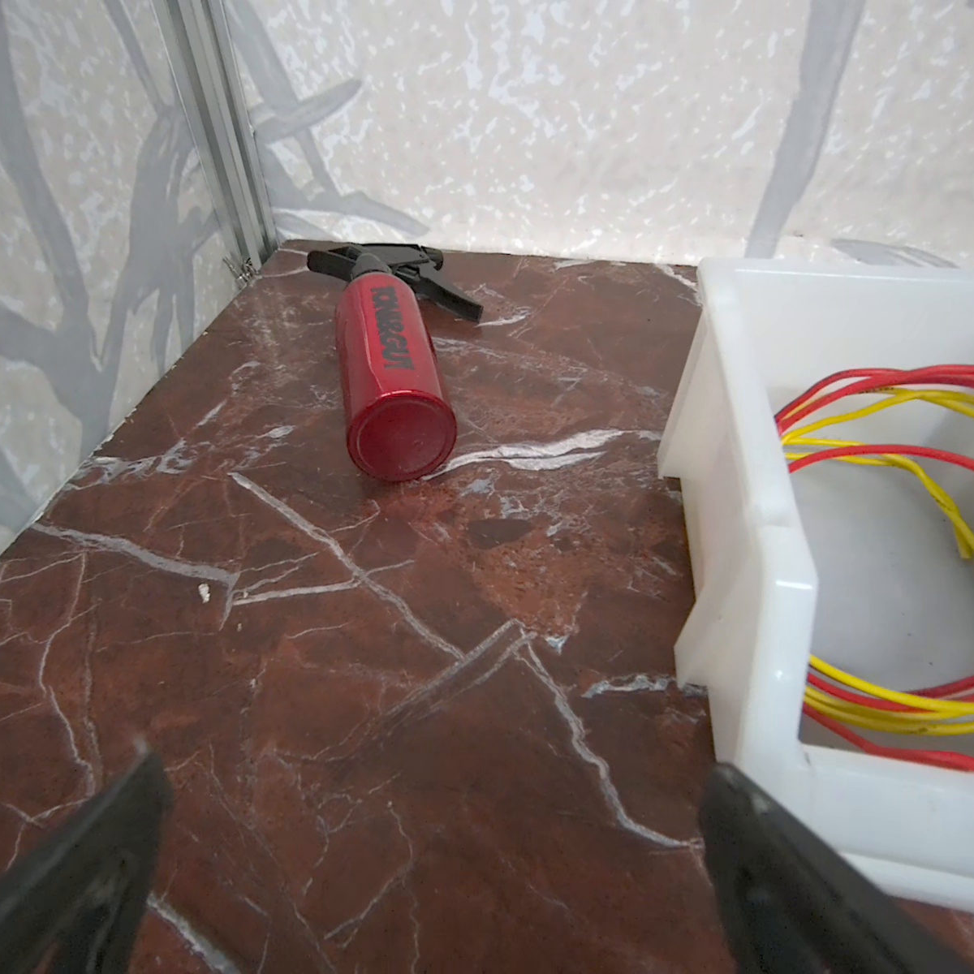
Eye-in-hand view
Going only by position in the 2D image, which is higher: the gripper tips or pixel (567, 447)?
pixel (567, 447)
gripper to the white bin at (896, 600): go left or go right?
right
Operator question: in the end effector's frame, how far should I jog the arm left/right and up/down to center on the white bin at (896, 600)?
right by 168 millimetres, down by 33 millimetres
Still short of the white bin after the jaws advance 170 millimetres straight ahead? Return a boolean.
false
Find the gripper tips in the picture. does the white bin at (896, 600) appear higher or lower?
higher
